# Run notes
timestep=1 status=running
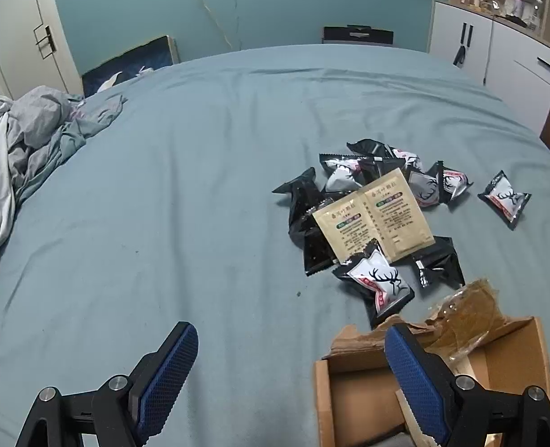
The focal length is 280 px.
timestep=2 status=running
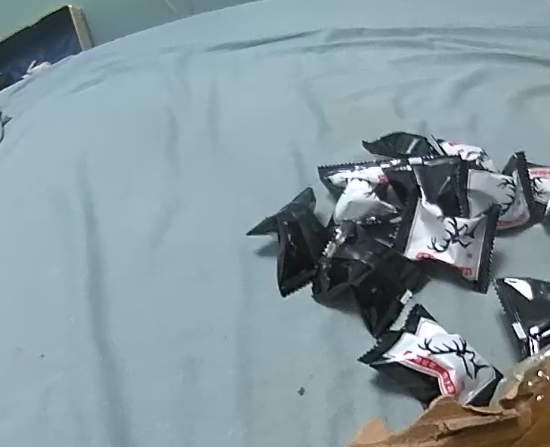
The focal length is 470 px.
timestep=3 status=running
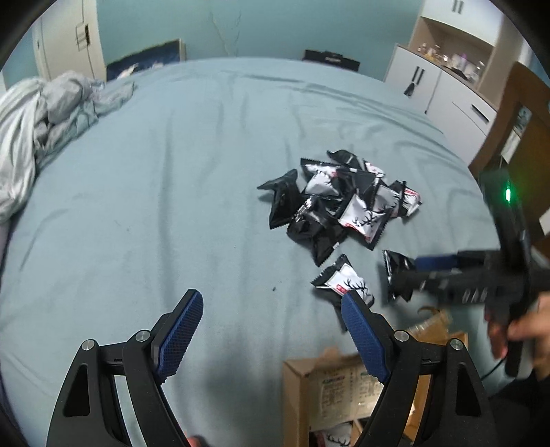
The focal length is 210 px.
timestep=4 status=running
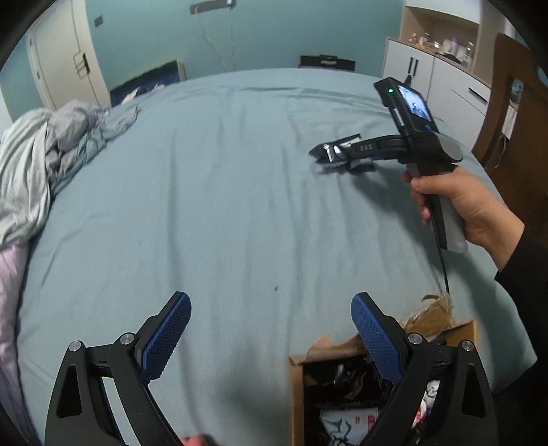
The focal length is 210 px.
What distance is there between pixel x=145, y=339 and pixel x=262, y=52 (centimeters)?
178.5 centimetres
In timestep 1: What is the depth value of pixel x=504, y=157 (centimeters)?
35.5 centimetres
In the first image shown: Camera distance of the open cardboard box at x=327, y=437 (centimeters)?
11.3 centimetres
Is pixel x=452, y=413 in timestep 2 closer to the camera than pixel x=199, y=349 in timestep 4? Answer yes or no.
yes
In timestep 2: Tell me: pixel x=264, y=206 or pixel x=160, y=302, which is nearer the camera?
pixel x=160, y=302
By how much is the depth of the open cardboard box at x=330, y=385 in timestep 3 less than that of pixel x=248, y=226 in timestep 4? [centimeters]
9.3 centimetres
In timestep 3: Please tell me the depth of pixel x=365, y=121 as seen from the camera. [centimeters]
40.6 centimetres
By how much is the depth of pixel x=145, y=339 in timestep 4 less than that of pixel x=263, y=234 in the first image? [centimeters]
22.5 centimetres
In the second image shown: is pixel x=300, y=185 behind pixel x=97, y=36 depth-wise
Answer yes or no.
no
